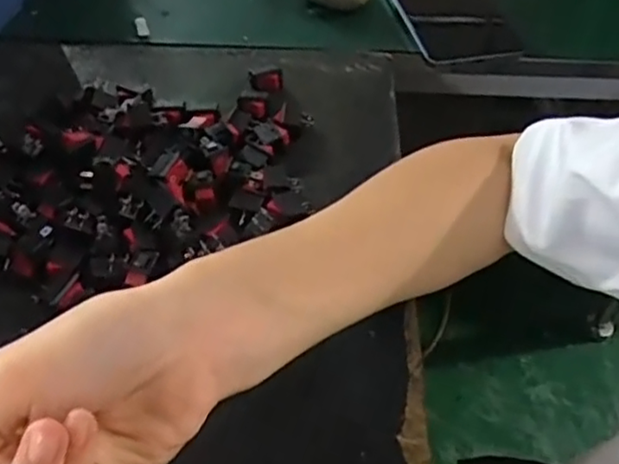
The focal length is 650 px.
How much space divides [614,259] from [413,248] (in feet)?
0.325

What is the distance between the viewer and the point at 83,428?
0.190 meters

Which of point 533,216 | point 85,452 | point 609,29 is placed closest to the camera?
point 85,452

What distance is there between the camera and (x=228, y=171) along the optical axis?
36.1 centimetres

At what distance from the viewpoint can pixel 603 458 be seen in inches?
13.81

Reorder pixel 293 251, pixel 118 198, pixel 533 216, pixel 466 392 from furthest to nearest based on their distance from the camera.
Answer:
pixel 466 392, pixel 118 198, pixel 533 216, pixel 293 251

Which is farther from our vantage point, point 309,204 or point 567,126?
point 309,204

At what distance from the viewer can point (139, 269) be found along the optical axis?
320 millimetres

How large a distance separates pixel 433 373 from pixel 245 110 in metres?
0.805

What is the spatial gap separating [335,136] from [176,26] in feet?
0.560

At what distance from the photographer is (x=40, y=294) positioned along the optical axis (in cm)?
32.1

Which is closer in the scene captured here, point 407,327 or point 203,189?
point 407,327

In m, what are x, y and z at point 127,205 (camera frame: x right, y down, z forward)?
(-0.096, -0.014, 0.343)

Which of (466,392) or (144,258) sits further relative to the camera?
(466,392)

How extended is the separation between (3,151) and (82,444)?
0.241 meters

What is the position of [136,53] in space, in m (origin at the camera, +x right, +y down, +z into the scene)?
(-0.123, -0.127, 0.456)

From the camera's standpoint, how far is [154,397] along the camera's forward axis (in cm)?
21.9

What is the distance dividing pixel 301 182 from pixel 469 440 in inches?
32.13

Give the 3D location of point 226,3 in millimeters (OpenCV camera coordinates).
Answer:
(-65, -177, 501)

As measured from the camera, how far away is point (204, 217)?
1.148 ft

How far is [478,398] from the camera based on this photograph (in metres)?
1.087

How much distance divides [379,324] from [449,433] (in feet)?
2.653

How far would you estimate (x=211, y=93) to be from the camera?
423mm
